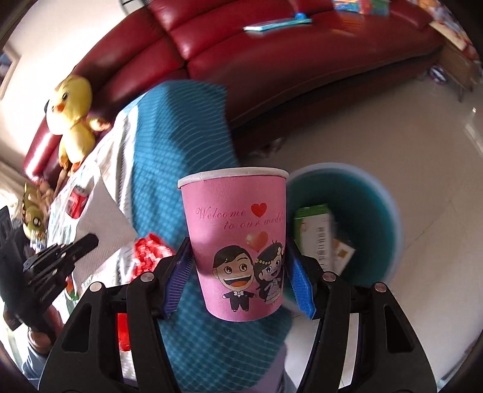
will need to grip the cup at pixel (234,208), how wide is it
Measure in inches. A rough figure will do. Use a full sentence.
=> The cup at pixel (234,208) is approximately 2 in in width.
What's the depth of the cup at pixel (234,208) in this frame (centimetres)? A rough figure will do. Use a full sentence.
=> The estimated depth of the cup at pixel (234,208) from the camera is 9 cm.
